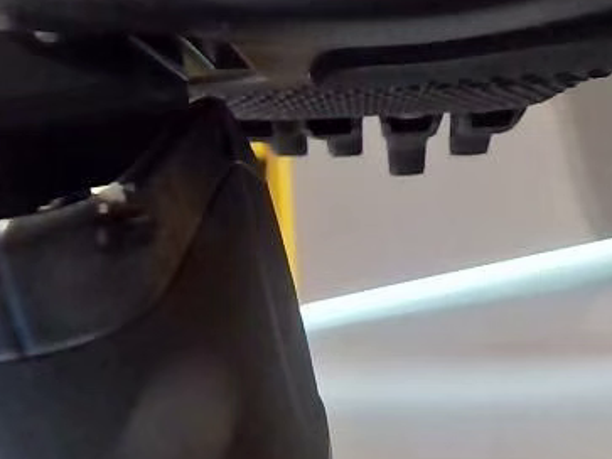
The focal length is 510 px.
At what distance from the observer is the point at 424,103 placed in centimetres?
8.1

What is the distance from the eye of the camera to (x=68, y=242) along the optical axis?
5.1 cm

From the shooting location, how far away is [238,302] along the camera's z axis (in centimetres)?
6.5

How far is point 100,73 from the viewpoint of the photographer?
0.198 feet

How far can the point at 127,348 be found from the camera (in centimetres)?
5.5

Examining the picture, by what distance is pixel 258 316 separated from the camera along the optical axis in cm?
6.8

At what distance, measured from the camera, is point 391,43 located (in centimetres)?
6.0

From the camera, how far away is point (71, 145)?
63mm

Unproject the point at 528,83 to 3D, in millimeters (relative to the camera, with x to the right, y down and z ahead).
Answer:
(32, -21, 71)

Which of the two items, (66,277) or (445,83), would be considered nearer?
(66,277)

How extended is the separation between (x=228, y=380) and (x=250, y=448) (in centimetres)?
1.1

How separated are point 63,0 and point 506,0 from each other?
48mm

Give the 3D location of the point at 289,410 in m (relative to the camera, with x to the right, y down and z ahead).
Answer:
(-0.002, 0.026, 0.074)

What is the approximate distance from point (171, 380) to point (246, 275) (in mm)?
15

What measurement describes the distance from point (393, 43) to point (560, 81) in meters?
0.029

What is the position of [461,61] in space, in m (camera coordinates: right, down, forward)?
(0.020, -0.022, 0.065)

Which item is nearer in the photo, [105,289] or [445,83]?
[105,289]

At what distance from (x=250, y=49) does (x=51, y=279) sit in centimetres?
3.4

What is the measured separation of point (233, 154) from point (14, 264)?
2.9 cm

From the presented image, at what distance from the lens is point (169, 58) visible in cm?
6.4
